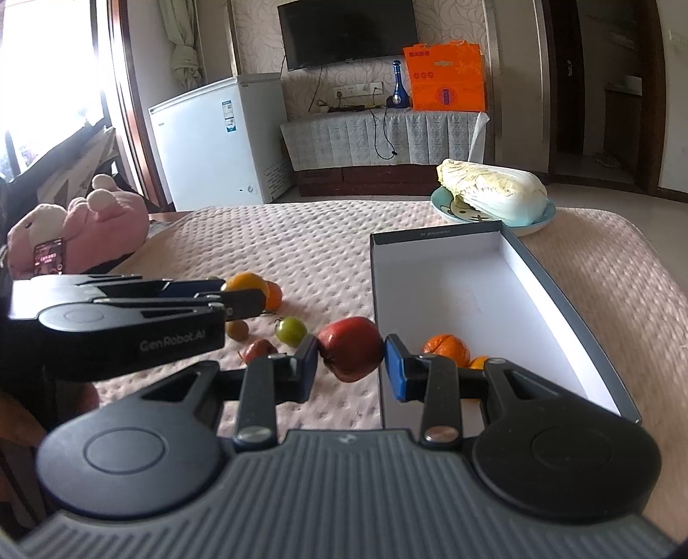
Operator: closest to cam between the pink plush toy @ (82, 219) and the grey box @ (572, 310)?
A) the pink plush toy B) the grey box
Robot: B
Operator: Ignore everything else; how wide is the red apple @ (351, 348)?
A) 2.8 centimetres B) 4.8 centimetres
Robot: A
Operator: Where along the depth axis is the green fruit @ (291, 331), counting from the camera?
A) 17.9 centimetres B) 29.5 centimetres
Robot: B
Operator: Q: distance between the grey box @ (572, 310) and the white freezer @ (215, 142)?
A) 203.7 centimetres B) 319.9 centimetres
Robot: A
